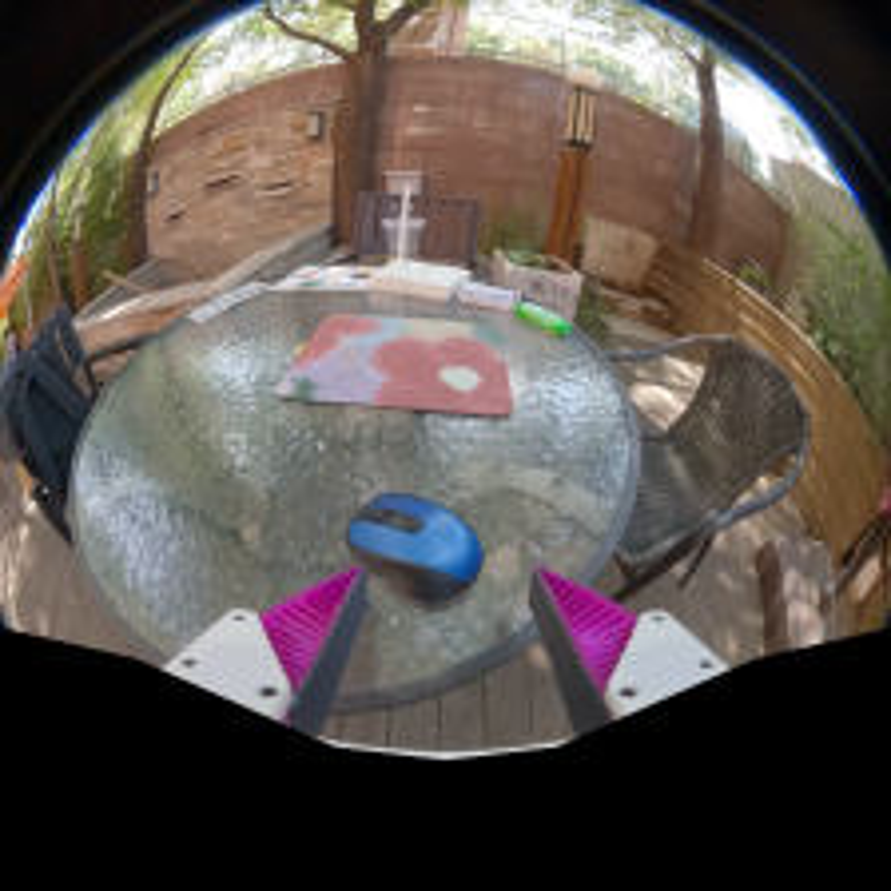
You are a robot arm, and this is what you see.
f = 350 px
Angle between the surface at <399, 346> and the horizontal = 1°
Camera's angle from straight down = 45°
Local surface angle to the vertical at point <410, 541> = 76°
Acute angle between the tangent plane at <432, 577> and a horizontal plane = 52°
